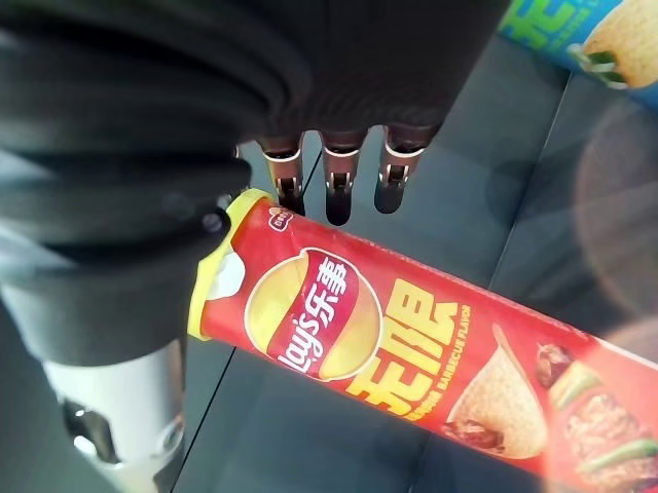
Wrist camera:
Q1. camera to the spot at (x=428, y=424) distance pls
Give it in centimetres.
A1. About 11.6cm.

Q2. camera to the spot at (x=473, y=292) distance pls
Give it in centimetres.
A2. About 12.6cm.

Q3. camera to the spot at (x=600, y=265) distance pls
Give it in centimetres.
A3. About 22.9cm.

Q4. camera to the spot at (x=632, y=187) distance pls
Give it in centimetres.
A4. About 23.0cm.

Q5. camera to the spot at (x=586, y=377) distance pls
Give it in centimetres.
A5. About 10.8cm.

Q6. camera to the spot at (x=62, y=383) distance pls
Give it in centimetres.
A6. About 6.1cm.

